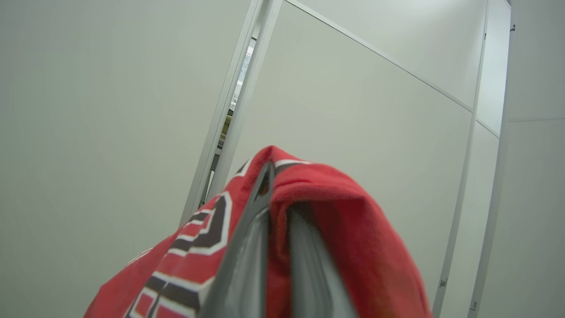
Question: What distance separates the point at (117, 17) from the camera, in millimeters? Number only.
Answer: 465

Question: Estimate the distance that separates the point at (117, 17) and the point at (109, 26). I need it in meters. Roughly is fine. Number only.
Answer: 0.03

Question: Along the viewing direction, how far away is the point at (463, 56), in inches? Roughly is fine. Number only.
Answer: 37

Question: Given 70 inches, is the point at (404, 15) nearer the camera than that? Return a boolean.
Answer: True

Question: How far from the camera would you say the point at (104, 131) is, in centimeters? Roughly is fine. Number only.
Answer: 46

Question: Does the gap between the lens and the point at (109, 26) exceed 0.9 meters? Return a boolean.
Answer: False

